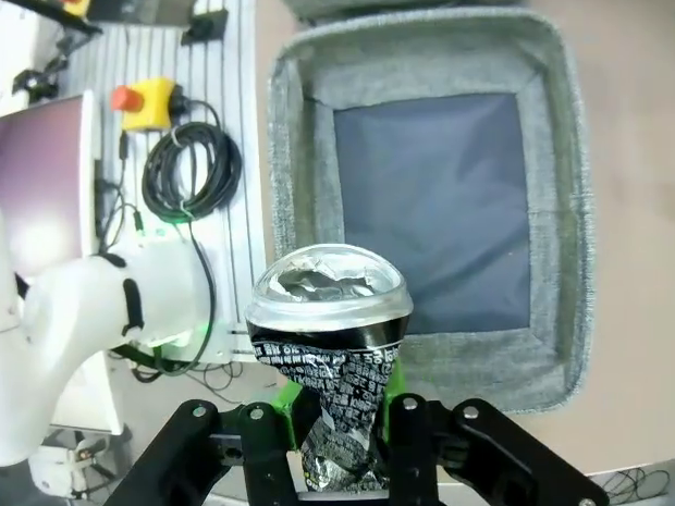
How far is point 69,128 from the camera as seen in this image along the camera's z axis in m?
0.551

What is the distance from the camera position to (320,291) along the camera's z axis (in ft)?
0.446

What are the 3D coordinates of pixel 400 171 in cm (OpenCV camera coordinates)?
(5.4, -7.0, 33.1)

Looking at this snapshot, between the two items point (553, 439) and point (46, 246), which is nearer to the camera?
point (553, 439)

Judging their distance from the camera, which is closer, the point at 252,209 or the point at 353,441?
the point at 353,441

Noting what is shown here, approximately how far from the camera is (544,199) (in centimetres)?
29.2

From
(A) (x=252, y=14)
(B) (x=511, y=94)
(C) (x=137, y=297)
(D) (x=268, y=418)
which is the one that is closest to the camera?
(D) (x=268, y=418)

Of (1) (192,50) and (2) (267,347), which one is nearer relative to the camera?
(2) (267,347)

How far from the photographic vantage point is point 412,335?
33.7cm

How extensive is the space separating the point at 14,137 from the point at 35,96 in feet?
0.309

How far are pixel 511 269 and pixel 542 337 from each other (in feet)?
0.218

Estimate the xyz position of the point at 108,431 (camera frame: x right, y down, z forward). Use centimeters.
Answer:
(-40.3, 31.1, 55.9)

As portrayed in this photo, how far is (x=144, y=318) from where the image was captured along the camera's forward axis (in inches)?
16.82

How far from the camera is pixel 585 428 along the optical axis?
30.7cm

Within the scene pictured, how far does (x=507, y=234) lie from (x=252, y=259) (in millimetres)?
346

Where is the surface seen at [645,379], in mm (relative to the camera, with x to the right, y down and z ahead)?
(301, 122, 287)

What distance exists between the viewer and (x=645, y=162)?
10.81 inches

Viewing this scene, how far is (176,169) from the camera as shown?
21.30 inches

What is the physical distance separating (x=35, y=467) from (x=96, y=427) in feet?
4.095

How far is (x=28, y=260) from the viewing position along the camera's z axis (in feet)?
1.785

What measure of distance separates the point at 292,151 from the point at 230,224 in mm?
278

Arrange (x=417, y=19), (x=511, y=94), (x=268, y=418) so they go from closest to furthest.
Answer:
(x=268, y=418) < (x=417, y=19) < (x=511, y=94)

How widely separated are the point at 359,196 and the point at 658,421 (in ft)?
1.277
